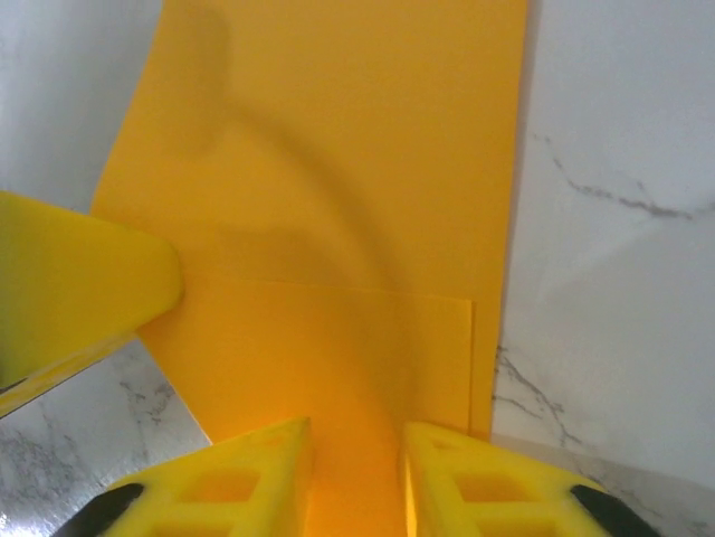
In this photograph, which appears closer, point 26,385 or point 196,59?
point 26,385

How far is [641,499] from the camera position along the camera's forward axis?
0.243 feet

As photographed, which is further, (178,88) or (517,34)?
(178,88)

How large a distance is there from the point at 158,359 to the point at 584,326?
113 millimetres

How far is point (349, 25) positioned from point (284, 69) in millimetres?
19

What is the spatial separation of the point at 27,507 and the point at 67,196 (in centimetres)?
12.5

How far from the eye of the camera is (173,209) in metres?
0.12

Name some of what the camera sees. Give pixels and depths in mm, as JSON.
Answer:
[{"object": "yellow foam block", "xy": [78, 291], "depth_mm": 83}]

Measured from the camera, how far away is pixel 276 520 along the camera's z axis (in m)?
0.06

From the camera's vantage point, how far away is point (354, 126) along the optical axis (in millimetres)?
98

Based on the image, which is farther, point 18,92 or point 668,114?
point 18,92

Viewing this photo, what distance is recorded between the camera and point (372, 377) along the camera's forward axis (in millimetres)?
98

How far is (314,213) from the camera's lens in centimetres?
10.4

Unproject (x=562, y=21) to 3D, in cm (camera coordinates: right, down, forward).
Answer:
(3.7, -4.5, 7.8)

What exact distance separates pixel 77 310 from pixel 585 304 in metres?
0.09

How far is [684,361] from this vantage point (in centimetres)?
7.1

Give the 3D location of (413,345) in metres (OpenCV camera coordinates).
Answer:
(0.012, 0.015, 0.093)

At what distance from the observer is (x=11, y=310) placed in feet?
0.24
